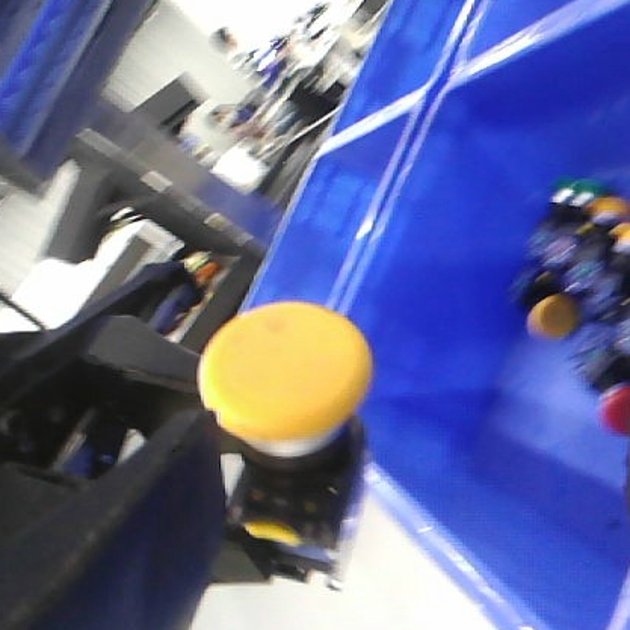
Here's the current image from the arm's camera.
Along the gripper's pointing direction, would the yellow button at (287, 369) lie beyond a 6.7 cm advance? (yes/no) no
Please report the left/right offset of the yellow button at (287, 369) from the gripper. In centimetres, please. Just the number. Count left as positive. 3
